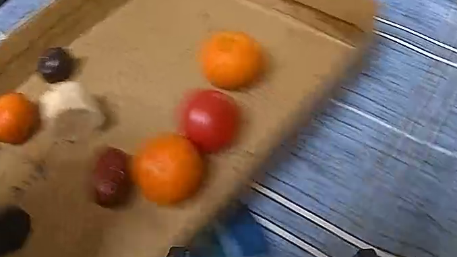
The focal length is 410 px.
<question>From the camera, how far is the orange at <168, 166>?</question>
<answer>roughly 7.3 in</answer>
<question>gripper aperture needed for the red tomato at <209, 115>?</question>
<answer>roughly 1.2 in</answer>
<question>Would a 2 in slot accommodate the orange at <168, 166> widthwise? Return a boolean.</question>
<answer>true</answer>
<question>The tangerine at <11, 118> to the orange at <168, 166>, how far?</question>
<answer>roughly 4.7 in</answer>
